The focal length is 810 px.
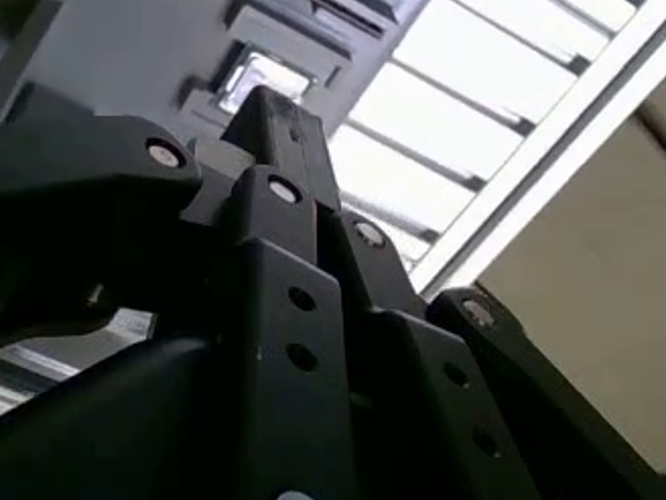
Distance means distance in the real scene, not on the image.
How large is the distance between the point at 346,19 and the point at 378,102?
2.08 inches

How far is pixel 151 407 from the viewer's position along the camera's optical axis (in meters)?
0.08

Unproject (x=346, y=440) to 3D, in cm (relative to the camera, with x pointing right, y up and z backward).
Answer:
(0.1, -1.7, -7.7)

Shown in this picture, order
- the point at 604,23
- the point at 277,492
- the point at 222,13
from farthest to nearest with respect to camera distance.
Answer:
the point at 604,23, the point at 222,13, the point at 277,492

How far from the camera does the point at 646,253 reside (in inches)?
61.85

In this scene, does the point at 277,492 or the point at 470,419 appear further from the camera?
the point at 470,419

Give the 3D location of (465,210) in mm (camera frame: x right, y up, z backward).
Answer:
(70, 22, -440)

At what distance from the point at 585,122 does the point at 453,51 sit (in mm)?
82

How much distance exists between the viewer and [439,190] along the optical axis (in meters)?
0.43

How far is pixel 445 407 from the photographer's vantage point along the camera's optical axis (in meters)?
0.09

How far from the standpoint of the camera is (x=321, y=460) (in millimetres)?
73

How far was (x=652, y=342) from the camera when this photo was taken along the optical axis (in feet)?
5.65

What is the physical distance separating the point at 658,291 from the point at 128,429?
66.53 inches

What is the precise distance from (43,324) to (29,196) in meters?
0.02

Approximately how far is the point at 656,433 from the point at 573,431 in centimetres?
196.6

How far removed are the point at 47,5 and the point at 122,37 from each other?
0.04 m

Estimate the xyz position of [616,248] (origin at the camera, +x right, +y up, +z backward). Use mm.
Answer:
(519, 6, -1557)

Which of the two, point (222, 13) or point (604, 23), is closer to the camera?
point (222, 13)

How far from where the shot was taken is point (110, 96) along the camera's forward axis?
368 millimetres

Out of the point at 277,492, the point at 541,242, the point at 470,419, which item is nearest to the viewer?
the point at 277,492

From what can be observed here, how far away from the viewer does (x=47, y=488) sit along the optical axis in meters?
0.06

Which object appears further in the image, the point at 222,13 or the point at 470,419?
the point at 222,13

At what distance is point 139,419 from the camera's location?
0.07 m
